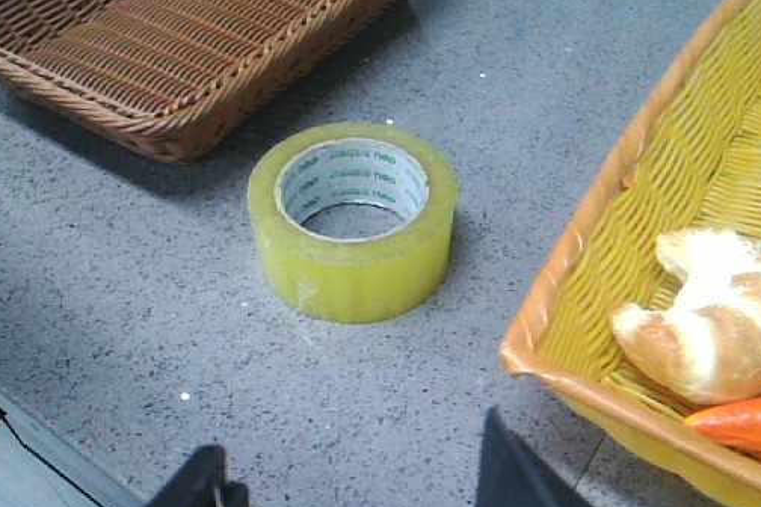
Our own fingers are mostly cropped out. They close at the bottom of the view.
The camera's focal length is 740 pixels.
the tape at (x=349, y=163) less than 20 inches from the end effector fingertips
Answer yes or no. yes
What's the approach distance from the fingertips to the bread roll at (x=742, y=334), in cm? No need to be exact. 19 centimetres
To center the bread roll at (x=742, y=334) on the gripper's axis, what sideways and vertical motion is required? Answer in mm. right 162 millimetres, down 56 millimetres
